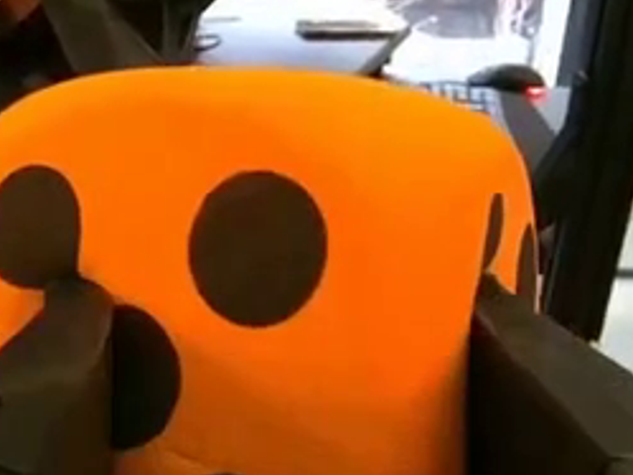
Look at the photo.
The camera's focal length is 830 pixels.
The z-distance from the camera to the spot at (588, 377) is 8.8 centimetres.
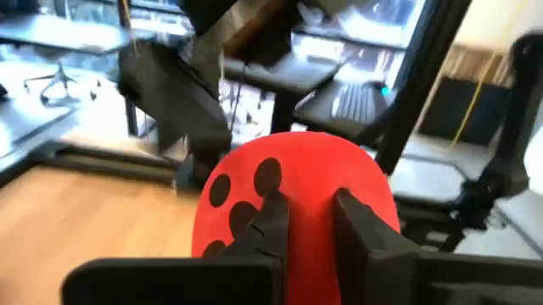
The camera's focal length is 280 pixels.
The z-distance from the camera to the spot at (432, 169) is 272.5 centimetres.
